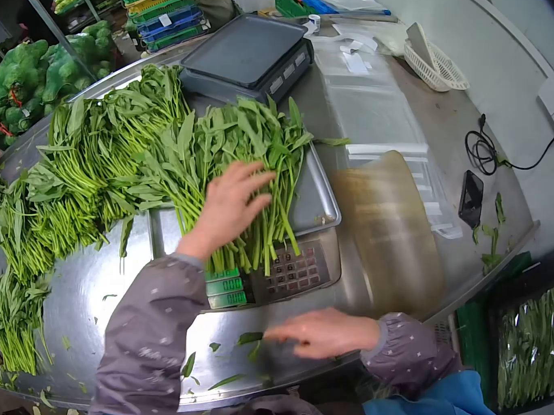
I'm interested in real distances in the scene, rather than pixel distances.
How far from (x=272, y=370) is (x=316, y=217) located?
312 mm

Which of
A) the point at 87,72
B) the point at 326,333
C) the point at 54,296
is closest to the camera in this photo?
the point at 326,333

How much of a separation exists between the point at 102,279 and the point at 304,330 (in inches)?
19.64

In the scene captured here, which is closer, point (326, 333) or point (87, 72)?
point (326, 333)

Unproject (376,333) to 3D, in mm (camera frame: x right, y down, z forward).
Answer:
(133, 155, 269)

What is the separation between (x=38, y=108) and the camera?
103.8 cm

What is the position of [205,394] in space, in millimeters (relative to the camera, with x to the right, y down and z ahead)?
(-136, 401, 405)

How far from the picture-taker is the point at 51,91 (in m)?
1.017

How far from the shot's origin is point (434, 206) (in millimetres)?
555

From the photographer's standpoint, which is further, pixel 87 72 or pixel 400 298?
pixel 87 72

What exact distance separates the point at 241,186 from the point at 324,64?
0.625 metres

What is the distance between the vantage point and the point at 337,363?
441 millimetres

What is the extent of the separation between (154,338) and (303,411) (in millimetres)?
196

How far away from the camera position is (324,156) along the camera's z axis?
61.8 centimetres

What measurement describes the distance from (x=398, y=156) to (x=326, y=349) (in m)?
0.434

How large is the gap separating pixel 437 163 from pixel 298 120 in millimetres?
452

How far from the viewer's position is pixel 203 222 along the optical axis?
0.305 meters

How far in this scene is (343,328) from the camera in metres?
0.283

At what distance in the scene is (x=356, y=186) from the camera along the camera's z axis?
0.575 m

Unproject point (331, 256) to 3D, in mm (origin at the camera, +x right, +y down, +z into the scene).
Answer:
(107, 92, 463)

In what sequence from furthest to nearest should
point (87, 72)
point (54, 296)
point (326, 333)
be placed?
point (87, 72) → point (54, 296) → point (326, 333)

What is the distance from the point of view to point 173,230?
0.425 m
